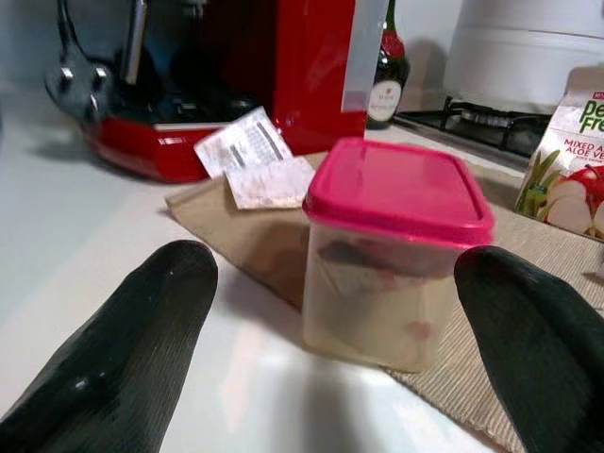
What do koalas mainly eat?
Eucalyptus leaves.
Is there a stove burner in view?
Yes, part of a stove burner is visible in the background.
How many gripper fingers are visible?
Two fingers.
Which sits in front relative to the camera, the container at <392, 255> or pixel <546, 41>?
the container at <392, 255>
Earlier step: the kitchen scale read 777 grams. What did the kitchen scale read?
The kitchen scale read 777 grams.
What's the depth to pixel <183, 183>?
~0.305 meters
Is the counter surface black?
No, it's white.
